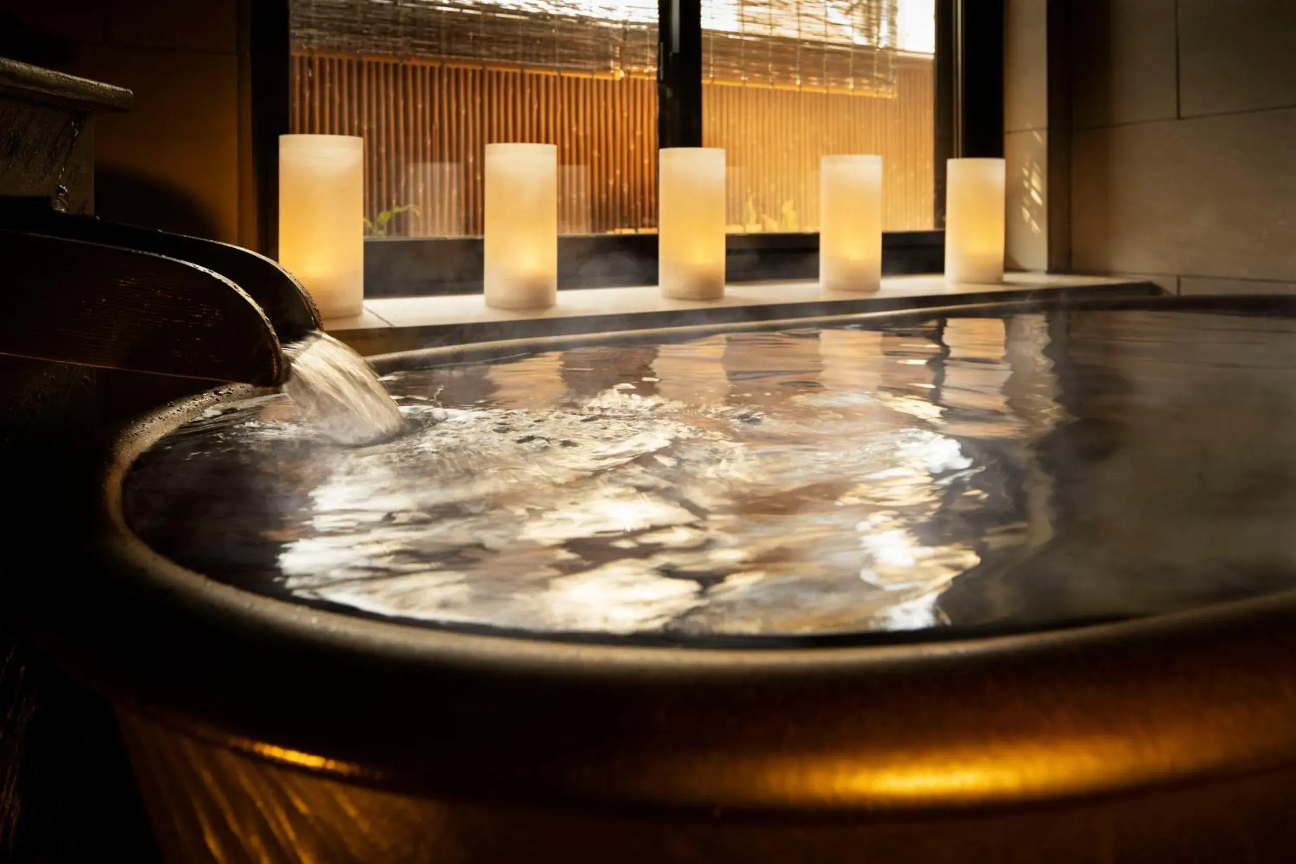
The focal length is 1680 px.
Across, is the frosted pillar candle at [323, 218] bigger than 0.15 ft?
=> yes
